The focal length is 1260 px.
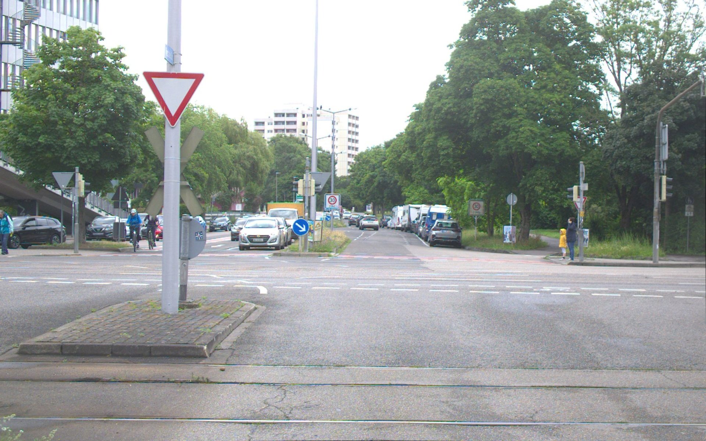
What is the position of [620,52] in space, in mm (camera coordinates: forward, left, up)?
(70444, -15109, 9111)

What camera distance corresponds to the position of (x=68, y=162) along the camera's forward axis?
51.8 metres

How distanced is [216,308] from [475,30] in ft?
167

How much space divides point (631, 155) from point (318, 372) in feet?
164

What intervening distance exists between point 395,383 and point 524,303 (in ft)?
27.3

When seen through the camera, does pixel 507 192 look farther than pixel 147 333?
Yes

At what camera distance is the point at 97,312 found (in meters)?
17.7

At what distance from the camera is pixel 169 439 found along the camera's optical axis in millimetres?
8700

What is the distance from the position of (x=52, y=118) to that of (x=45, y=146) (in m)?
1.18

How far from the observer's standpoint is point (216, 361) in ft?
43.6

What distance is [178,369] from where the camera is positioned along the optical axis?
12502 millimetres

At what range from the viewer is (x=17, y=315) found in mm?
17098

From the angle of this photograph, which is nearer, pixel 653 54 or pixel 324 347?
pixel 324 347

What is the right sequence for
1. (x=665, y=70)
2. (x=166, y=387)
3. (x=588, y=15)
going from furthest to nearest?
(x=588, y=15) > (x=665, y=70) > (x=166, y=387)

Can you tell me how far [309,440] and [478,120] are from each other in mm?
58095

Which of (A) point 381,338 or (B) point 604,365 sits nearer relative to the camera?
(B) point 604,365

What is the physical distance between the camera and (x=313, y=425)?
9392 millimetres

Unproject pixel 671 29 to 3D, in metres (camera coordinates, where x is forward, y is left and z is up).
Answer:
(62.58, -15.94, 9.21)

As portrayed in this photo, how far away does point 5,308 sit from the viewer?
17.9 metres

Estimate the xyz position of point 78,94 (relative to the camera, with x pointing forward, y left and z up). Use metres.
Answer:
(50.93, 11.02, 4.88)

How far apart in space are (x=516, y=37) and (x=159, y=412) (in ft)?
192

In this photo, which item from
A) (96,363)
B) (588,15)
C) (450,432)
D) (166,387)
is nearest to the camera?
(450,432)

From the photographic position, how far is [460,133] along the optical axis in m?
67.3
